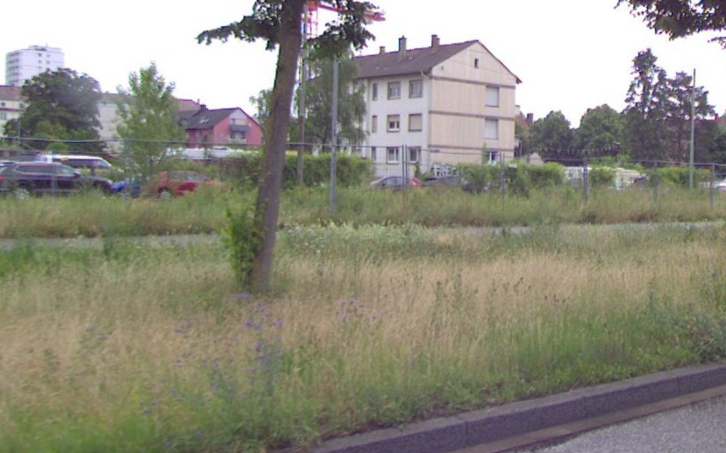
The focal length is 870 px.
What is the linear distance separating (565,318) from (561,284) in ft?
6.86

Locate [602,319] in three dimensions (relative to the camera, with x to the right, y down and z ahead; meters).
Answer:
(2.06, 0.77, 7.29)

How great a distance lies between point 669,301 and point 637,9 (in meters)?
7.74

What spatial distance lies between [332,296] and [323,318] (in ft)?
4.87

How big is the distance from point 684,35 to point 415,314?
9.32 meters

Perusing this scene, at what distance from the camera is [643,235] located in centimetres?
1675

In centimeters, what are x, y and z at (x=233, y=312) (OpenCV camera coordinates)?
(-107, 69, 765)

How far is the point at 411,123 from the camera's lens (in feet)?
243

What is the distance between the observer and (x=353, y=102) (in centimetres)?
6754

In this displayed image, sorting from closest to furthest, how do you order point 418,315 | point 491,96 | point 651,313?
point 651,313, point 418,315, point 491,96

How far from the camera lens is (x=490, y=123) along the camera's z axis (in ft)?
249

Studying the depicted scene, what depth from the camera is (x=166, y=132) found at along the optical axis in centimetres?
3646

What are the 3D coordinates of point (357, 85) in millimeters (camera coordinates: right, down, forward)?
(-406, -12401, 80000)

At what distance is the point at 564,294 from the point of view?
8.48 metres

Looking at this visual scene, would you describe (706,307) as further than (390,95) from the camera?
No

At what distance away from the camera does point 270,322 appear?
25.5 ft

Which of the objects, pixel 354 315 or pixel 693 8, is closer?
pixel 354 315

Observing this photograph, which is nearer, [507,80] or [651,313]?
[651,313]

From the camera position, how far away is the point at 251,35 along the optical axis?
35.7ft

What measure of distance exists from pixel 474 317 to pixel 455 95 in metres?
67.1

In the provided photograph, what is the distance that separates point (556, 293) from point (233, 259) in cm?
335

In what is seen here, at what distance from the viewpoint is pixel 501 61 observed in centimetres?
7598

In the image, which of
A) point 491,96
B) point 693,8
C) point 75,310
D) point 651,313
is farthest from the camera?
point 491,96
